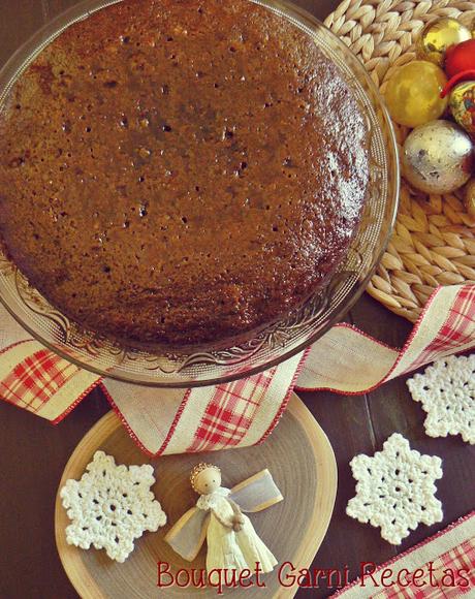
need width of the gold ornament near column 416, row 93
50 millimetres
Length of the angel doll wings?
88 millimetres
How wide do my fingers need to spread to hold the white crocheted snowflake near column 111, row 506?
81 millimetres
